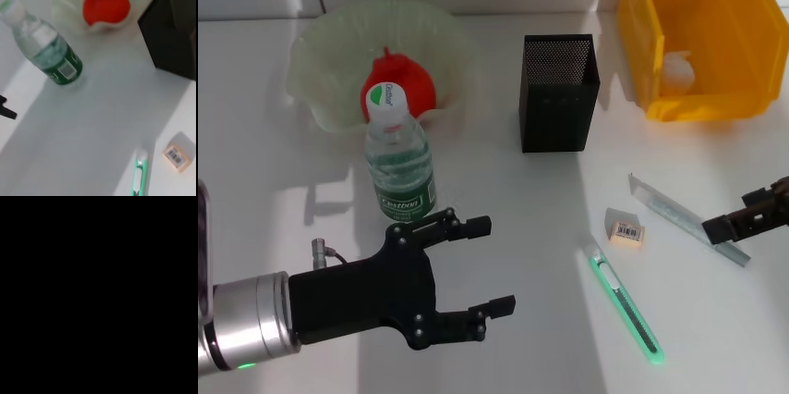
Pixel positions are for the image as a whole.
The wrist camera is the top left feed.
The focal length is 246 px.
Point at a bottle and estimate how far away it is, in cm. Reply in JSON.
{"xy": [47, 49], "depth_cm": 35.0}
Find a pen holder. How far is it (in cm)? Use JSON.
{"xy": [185, 36], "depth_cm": 28.0}
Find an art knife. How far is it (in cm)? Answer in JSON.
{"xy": [138, 176], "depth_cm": 31.7}
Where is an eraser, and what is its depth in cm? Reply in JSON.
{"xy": [177, 156], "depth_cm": 31.1}
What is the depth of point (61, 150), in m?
0.39
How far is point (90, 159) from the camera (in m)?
0.36
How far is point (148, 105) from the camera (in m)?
0.37
